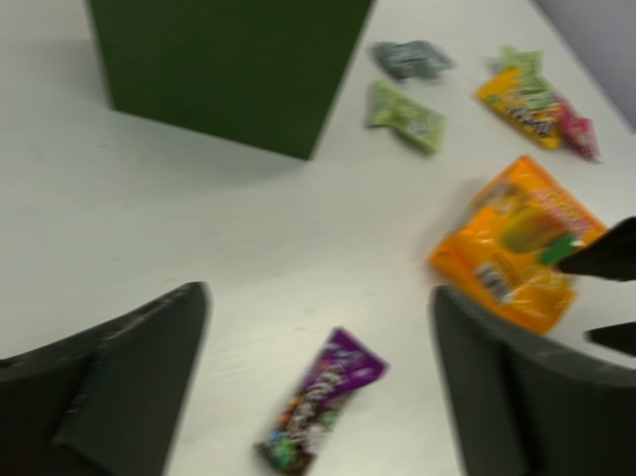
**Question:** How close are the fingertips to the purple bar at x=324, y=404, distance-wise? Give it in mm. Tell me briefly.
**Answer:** Measured from the fingertips, the purple bar at x=324, y=404 is 224 mm away.

